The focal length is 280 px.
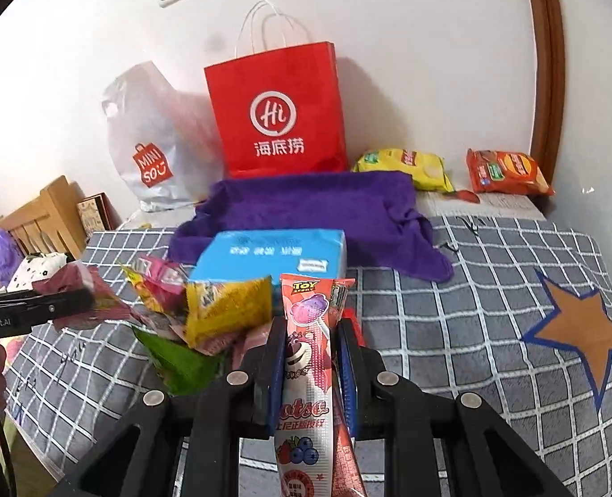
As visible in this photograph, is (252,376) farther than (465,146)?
No

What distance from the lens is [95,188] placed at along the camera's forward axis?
2.444ft

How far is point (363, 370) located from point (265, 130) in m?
0.469

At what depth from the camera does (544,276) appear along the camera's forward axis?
0.251 meters

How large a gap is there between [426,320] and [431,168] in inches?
12.79

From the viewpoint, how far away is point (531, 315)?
21.4 centimetres

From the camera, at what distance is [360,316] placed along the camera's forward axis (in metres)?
0.265

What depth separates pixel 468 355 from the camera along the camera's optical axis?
0.205 metres

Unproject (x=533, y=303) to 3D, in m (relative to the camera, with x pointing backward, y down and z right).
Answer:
(-0.225, 0.060, 0.252)

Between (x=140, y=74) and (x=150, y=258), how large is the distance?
370 mm

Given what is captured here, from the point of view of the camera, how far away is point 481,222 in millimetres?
347

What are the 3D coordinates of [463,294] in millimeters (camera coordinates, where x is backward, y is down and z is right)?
(-260, 48, 169)

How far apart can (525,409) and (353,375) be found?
0.663ft

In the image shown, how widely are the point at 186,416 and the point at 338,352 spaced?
0.057 metres

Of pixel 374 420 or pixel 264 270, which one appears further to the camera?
pixel 264 270

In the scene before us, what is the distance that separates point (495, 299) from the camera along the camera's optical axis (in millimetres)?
244

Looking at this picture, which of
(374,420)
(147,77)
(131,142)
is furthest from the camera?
(131,142)

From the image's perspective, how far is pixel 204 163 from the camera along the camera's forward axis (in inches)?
20.13

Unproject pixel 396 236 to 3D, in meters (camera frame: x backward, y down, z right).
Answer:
(-0.300, -0.014, 0.102)

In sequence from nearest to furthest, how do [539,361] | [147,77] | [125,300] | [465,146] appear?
[539,361]
[125,300]
[147,77]
[465,146]

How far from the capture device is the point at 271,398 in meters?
0.068

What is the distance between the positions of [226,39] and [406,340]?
623 millimetres

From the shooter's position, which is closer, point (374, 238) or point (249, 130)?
point (374, 238)
